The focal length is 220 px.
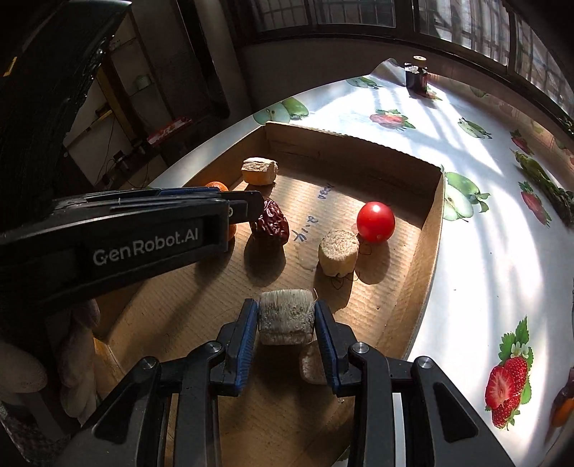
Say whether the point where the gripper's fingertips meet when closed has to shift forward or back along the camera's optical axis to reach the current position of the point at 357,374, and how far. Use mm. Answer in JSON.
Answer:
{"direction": "back", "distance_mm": 61}

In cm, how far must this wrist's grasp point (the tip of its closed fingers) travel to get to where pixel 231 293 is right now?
4.8

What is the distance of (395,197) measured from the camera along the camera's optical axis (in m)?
0.182

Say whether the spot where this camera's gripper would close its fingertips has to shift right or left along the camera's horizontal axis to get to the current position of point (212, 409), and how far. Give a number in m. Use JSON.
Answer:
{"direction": "left", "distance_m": 0.023}

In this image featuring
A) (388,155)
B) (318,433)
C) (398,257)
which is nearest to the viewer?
(318,433)

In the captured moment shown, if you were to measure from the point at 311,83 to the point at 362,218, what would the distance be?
62.04 inches

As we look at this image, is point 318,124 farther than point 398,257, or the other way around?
point 318,124

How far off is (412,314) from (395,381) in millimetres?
47

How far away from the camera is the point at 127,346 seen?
143 millimetres

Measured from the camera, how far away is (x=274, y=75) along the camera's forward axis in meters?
1.328

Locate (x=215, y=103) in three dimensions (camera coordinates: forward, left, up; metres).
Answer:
(1.472, 0.565, 1.191)

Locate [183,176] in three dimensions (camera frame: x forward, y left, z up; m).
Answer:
(0.236, 0.120, 0.086)

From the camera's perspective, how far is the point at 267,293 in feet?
0.395

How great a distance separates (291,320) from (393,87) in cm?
55.3

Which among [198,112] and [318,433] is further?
[198,112]

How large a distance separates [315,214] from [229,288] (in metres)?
0.093

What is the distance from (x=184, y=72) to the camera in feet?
3.868

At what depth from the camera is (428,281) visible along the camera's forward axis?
4.02 inches

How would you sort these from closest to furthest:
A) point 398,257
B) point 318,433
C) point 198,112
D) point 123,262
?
point 123,262
point 318,433
point 398,257
point 198,112

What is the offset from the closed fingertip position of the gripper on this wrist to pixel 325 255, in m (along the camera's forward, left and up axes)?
(0.010, -0.025, 0.032)

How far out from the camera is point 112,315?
0.511ft

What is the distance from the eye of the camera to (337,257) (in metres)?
0.134

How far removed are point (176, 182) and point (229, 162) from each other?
7.3 cm

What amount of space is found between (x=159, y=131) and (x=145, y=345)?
153.1 centimetres

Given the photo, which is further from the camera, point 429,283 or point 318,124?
point 318,124

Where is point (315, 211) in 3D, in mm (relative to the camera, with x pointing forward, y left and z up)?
(186, -27, 32)

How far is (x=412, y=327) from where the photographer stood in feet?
0.306
